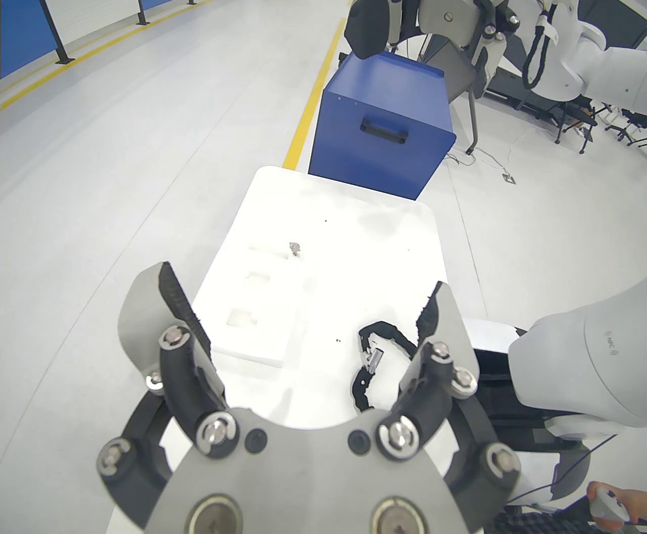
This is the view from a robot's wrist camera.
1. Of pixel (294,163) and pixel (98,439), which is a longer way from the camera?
Pixel (294,163) is farther.
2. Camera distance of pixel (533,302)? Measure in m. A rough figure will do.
Somewhere near 1.5 meters.
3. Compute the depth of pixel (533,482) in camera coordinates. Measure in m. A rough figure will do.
0.6 meters, roughly.
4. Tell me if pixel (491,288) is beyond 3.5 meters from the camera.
Nope
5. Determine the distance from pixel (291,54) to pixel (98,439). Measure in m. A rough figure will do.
I'd say 4.0 meters.
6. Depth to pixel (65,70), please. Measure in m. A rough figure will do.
About 2.1 meters.
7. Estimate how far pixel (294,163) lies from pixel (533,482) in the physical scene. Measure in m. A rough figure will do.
The distance is about 2.0 meters.
